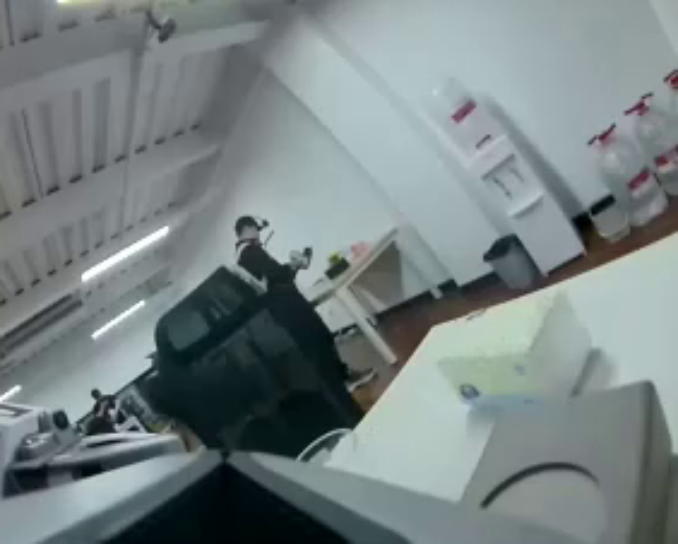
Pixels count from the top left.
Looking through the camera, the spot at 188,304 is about 1.00 m away.
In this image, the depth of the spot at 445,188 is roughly 2.54 m.
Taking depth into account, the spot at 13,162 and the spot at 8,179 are 0.17 m apart.
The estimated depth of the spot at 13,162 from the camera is 1.84 m.
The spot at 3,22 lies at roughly 1.10 m from the camera.
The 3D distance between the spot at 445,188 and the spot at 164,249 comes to 3.66 m.
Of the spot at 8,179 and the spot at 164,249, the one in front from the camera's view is the spot at 8,179.
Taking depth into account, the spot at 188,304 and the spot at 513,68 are 2.26 m apart.
